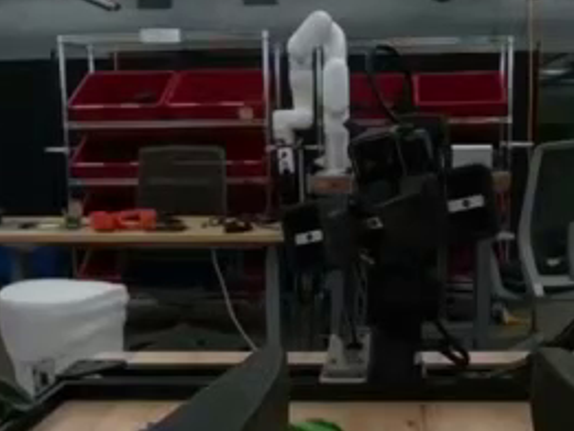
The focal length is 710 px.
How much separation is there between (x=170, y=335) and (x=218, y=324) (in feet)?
0.85

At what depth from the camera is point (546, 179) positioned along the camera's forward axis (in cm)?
295.4

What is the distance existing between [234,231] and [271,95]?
3.297 ft

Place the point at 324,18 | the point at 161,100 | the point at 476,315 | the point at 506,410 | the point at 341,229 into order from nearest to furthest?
the point at 341,229 < the point at 506,410 < the point at 324,18 < the point at 476,315 < the point at 161,100

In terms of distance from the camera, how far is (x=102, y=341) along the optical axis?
8.283 feet

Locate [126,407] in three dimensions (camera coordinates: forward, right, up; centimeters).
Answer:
(76.2, -16.9, -20.5)

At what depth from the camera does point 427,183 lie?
0.57 meters

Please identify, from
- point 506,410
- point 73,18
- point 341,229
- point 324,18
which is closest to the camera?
point 341,229

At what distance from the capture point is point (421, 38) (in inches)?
194.74

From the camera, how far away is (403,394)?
2.444 ft

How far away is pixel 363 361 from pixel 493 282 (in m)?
2.36

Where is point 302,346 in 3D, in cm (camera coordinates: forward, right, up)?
(324.7, 7.6, -60.1)

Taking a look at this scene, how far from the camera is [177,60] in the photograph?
13.861ft

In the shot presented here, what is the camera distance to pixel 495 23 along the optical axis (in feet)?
15.90

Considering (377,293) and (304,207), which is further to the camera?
(377,293)

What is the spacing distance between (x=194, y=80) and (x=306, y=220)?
3.27 m

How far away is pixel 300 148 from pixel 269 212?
0.74m

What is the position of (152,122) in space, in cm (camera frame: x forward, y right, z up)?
(375.5, -67.3, 47.2)

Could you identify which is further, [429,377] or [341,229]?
[429,377]

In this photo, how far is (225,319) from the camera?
338.3 centimetres

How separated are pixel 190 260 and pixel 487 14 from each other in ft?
9.23

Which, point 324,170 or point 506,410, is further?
point 324,170

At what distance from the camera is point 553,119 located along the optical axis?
4750 millimetres
